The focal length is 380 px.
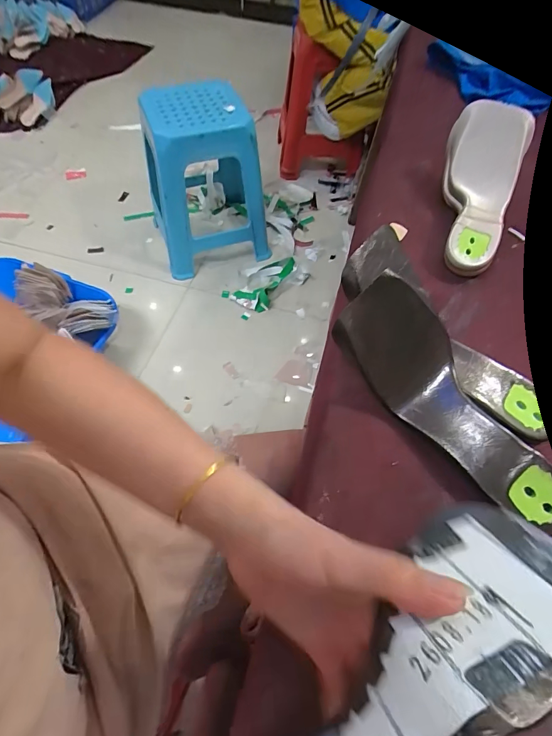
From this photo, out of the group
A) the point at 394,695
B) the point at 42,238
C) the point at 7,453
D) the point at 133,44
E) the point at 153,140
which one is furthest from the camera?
the point at 133,44

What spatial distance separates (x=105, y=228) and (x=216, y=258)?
46.3 cm

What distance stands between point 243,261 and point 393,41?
752 mm

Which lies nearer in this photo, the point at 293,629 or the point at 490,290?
the point at 293,629

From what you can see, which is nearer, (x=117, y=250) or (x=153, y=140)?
(x=153, y=140)

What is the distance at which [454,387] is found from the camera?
325 millimetres

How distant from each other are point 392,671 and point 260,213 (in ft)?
4.232

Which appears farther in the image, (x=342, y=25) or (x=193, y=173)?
(x=193, y=173)

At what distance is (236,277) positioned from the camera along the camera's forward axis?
4.421 ft

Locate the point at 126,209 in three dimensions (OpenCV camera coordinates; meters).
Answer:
(-0.588, -0.624, 1.477)

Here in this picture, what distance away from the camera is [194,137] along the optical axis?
1015 millimetres

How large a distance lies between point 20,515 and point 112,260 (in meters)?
1.250

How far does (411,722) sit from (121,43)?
298.1 cm

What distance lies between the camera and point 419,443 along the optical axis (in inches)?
12.92

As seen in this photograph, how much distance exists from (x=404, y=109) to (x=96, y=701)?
3.390 ft

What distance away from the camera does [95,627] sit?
314 millimetres

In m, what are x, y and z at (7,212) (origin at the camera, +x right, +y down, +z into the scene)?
(-1.037, -0.600, 1.449)

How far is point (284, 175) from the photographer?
164.8 centimetres

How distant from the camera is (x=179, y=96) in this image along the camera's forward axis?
1081 mm

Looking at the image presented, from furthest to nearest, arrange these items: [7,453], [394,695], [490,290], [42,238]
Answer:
[42,238], [490,290], [7,453], [394,695]

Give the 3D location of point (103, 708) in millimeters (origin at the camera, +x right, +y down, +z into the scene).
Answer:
(-140, 275, 304)

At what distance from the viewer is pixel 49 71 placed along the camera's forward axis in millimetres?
1823

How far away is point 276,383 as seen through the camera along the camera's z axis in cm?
113.6
